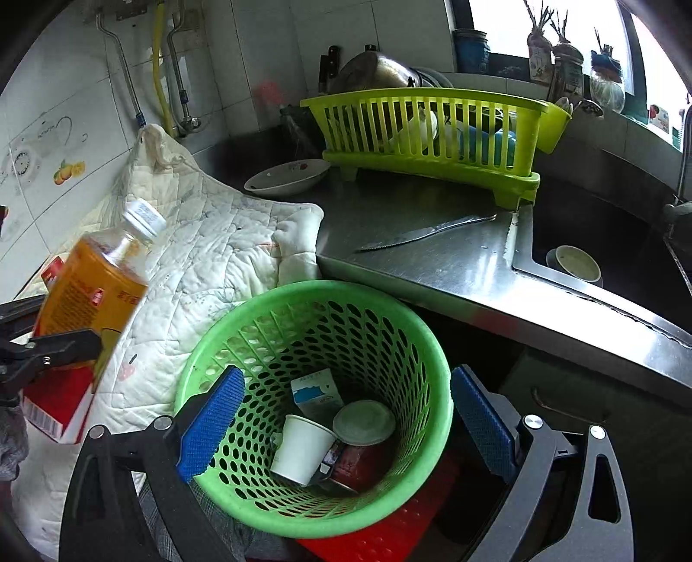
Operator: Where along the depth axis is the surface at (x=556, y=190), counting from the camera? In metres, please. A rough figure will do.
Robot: 0.43 metres.
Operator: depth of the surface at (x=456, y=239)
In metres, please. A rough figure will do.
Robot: 0.30 metres.
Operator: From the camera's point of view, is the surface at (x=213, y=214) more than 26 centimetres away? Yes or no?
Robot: Yes.
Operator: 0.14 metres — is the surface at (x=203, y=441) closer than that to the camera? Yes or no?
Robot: Yes.
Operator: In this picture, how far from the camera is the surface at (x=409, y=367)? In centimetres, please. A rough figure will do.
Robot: 28 centimetres.
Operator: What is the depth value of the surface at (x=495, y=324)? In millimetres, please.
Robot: 225 millimetres.
